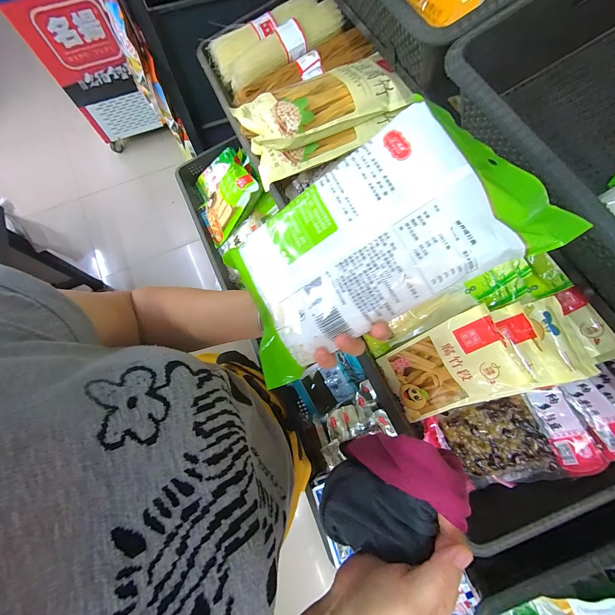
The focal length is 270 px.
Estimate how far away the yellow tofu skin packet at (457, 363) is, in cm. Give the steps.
Opposite edges: (404, 413), (515, 353)
Actual span ≈ 19.5 cm
Span in the image = √((515 - 404)² + (413 - 353)²) = 126 px
Distance = focal length · actual span / span in the image = 270 · 19.5 / 126 = 41.8 cm
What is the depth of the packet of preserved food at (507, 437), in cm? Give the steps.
Opposite edges: (423, 426), (596, 402)
Actual span ≈ 27.4 cm
Span in the image = √((596 - 423)² + (426 - 402)²) = 175 px
Distance = focal length · actual span / span in the image = 270 · 27.4 / 175 = 42.3 cm
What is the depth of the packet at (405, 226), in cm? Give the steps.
Opposite edges: (267, 384), (590, 223)
Actual span ≈ 29.4 cm
Span in the image = √((590 - 267)² + (384 - 223)²) = 361 px
Distance = focal length · actual span / span in the image = 270 · 29.4 / 361 = 22.0 cm
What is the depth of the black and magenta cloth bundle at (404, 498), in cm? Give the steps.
Opposite edges: (319, 505), (470, 504)
Actual span ≈ 14.6 cm
Span in the image = √((470 - 319)² + (505 - 504)²) = 151 px
Distance = focal length · actual span / span in the image = 270 · 14.6 / 151 = 26.1 cm
